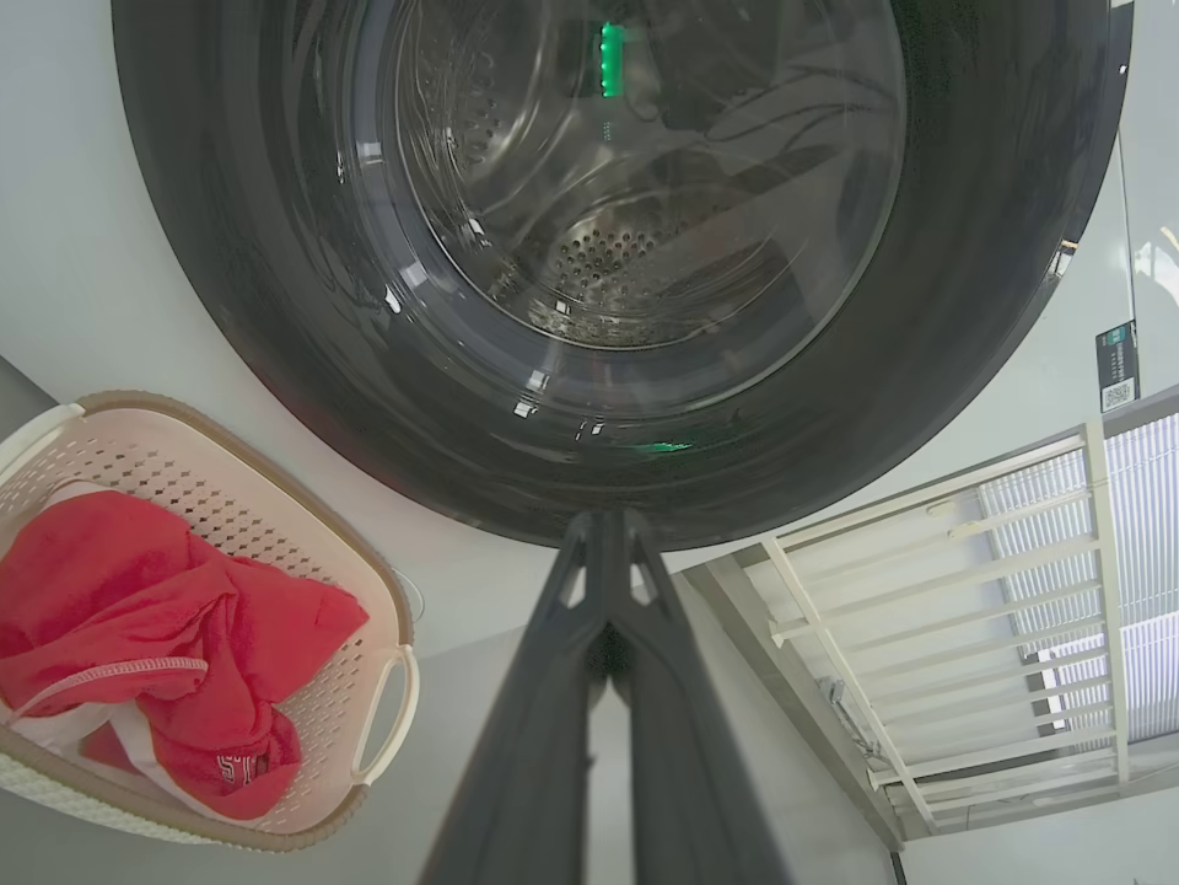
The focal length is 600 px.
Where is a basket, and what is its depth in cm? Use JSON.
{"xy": [123, 440], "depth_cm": 39.5}
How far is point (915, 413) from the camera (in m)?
0.363
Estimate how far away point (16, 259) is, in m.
0.373
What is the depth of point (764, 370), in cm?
38.7
